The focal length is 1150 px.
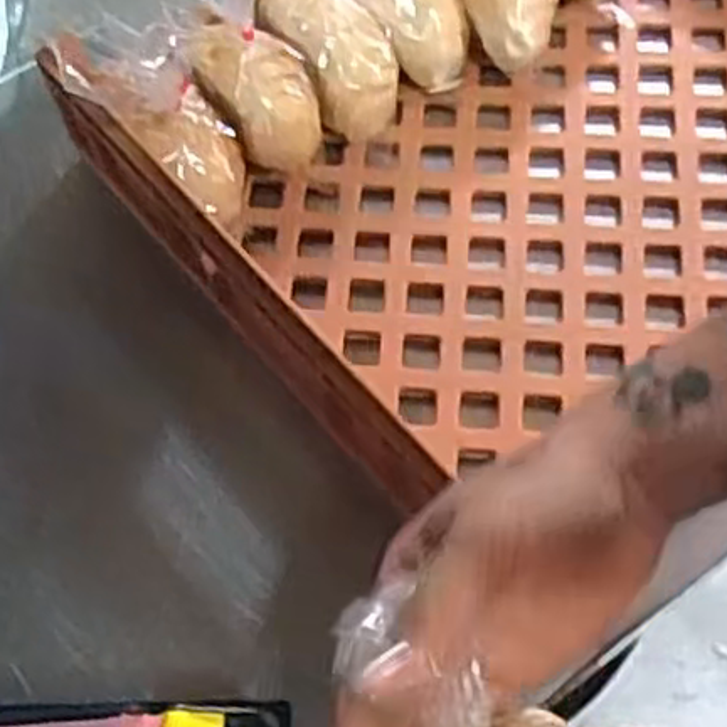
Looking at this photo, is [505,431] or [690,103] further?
[690,103]

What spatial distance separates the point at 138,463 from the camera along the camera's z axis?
723 mm

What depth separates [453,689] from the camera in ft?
1.218

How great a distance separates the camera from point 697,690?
4.180 ft

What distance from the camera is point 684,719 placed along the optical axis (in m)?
1.262

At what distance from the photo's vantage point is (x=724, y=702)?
126.8 centimetres

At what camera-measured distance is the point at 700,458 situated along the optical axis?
41.9 centimetres

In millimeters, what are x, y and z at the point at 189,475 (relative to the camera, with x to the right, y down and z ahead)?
(-108, 69, 713)

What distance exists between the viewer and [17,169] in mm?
843

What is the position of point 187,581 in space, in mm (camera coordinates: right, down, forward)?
(-104, 128, 686)

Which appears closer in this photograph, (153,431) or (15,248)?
(153,431)

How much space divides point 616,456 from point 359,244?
1.254ft

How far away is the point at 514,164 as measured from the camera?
0.794 meters

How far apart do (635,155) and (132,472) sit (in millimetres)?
401

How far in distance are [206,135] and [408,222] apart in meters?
0.151

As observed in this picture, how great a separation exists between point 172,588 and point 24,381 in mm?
183

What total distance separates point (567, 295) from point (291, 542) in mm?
238

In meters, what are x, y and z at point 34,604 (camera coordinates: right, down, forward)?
(-0.197, 0.144, 0.695)

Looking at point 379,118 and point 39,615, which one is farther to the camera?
point 379,118

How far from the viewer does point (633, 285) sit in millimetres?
741

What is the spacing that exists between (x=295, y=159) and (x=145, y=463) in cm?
22.3
